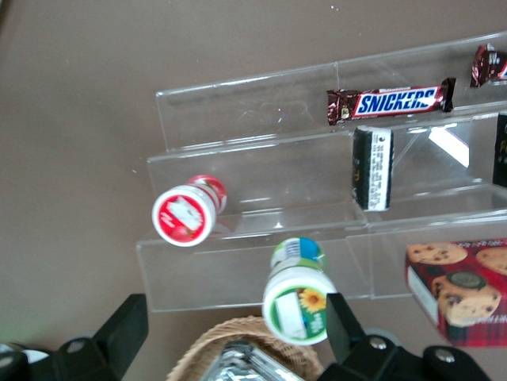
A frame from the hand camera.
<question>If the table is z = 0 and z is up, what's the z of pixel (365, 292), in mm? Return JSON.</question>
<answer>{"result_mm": 150}</answer>
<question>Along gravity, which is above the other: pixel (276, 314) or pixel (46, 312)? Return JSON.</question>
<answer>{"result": "pixel (276, 314)"}</answer>
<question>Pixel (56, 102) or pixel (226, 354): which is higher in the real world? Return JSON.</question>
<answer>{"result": "pixel (226, 354)"}</answer>
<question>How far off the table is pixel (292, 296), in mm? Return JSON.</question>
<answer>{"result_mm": 233}</answer>
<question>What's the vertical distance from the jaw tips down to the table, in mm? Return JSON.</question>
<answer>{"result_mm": 286}</answer>
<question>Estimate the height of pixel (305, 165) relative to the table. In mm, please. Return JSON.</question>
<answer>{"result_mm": 80}</answer>
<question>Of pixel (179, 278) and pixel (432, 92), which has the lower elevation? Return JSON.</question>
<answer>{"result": "pixel (432, 92)"}</answer>
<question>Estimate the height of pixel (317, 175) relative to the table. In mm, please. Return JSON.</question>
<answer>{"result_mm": 82}</answer>
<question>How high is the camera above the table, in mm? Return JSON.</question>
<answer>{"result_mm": 424}</answer>
